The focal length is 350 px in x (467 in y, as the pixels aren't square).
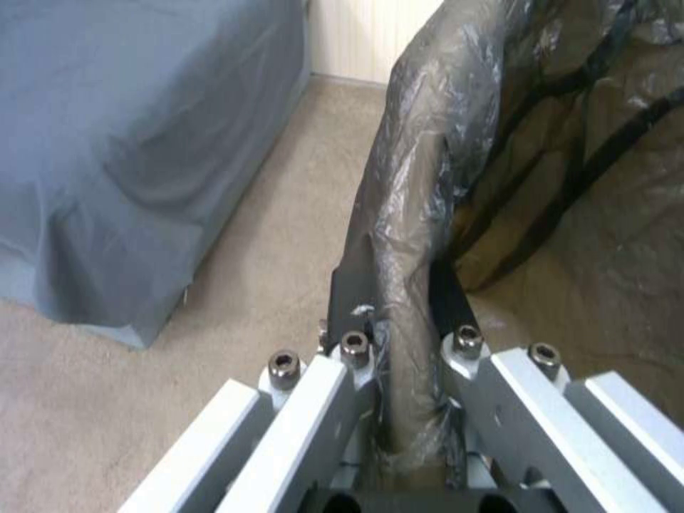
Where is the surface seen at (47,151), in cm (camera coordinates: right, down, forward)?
(-32.7, -9.1, 38.1)

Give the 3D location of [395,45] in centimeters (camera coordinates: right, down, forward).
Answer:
(14.2, -44.4, 95.6)

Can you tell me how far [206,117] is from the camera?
544mm

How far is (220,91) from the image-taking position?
0.567 m

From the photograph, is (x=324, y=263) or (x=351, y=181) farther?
(x=351, y=181)

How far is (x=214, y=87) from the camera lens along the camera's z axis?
0.552 metres

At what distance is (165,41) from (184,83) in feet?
0.274

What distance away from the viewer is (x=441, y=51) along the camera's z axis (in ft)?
0.440

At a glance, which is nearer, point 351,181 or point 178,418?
point 178,418

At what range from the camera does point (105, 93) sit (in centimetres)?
44.6

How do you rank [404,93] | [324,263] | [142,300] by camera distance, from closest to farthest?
[404,93] < [142,300] < [324,263]

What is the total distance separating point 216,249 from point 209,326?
14.3 cm

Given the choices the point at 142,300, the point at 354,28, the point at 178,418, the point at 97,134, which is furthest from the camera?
the point at 354,28

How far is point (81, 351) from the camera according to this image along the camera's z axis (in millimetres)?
599

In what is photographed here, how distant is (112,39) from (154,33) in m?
0.065

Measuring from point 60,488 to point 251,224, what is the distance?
44.4cm

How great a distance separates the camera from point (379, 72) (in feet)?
3.311

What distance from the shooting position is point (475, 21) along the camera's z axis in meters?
0.137

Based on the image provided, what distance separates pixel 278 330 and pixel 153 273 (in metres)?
0.216

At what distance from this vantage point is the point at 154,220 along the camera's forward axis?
1.503 ft

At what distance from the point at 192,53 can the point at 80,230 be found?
24.9cm

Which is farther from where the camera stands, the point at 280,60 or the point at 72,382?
the point at 280,60

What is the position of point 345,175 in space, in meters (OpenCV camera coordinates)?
(0.005, -0.150, 0.823)
